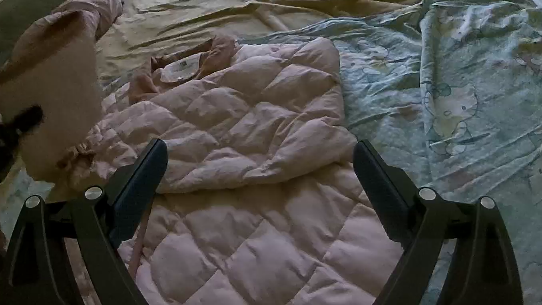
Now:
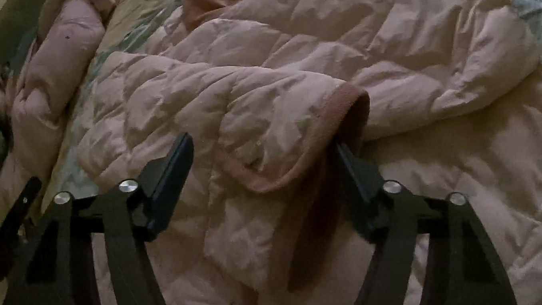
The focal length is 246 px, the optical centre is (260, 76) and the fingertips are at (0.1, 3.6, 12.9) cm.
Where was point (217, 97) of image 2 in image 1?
[120, 156]
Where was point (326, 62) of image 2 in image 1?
[195, 142]
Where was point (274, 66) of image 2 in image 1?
[167, 138]
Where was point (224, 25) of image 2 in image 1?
[149, 106]
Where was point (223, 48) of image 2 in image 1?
[143, 120]
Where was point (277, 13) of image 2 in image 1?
[178, 107]
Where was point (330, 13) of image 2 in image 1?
[206, 113]
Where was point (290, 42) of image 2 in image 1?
[180, 126]
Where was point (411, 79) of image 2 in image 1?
[238, 159]
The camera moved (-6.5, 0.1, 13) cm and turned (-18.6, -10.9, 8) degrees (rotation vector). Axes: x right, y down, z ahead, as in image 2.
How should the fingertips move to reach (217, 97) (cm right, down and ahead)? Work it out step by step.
Match in image 1: (120, 156)
Lens distortion: too large to triangulate
Depth by eye ≈ 16.6 cm
Right of the camera = (x - centre x) * depth / focal length = (217 - 260) * 16.6 / 246 = -2.9 cm
Down from the camera = (y - centre y) * depth / focal length = (97 - 76) * 16.6 / 246 = 1.4 cm
Offset = (right, down, depth) - fingertips = (-2.9, 1.4, 16.6) - (0.1, 3.6, 12.9) = (-3.0, -2.2, 3.7) cm
Is that point where the fingertips would close? no
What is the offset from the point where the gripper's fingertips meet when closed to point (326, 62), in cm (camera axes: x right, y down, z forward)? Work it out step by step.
Match in image 1: (195, 142)
Lens distortion: too large to triangulate
Depth by eye ≈ 17.3 cm
Right of the camera ≈ 4.8 cm
Down from the camera ≈ -1.0 cm
Offset = (right, down, depth) - fingertips = (4.8, -1.0, 17.3) - (0.1, 3.6, 12.9) = (4.7, -4.6, 4.4) cm
Is that point where the fingertips would close? no
